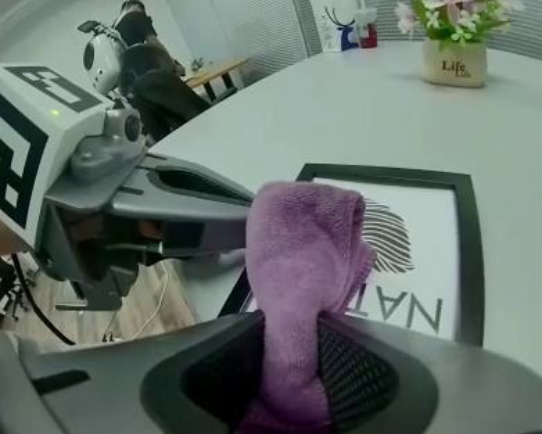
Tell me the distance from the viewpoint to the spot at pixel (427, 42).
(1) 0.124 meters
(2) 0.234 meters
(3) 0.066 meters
2
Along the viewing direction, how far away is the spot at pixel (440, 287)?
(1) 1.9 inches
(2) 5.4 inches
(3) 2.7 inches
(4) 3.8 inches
4
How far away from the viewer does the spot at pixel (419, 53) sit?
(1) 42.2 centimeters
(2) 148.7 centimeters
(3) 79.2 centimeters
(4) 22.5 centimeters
1
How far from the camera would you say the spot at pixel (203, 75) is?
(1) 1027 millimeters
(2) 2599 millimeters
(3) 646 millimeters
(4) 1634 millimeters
4
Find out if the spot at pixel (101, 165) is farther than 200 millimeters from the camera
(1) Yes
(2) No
2
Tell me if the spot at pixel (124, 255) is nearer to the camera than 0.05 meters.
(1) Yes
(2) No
2
